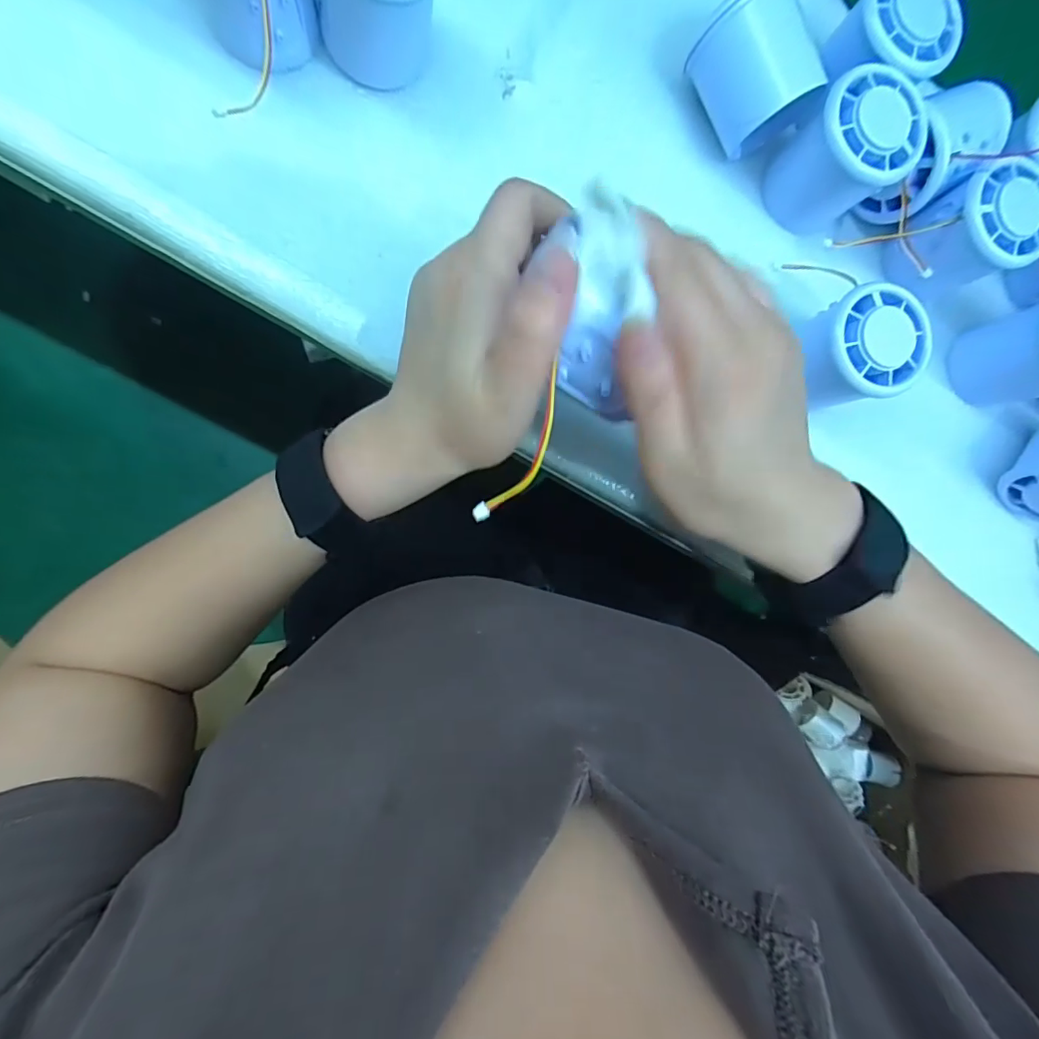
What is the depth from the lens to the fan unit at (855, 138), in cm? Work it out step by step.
Opposite edges: (908, 79), (789, 232)
True span across the view ≈ 10.6 cm
Span in pixels = √((908 − 789)² + (232 − 79)²) = 194 px
Focal length ≈ 500 px
Distance = focal length × true span / span in pixels = 500 × 10.6 / 194 = 27.3 cm
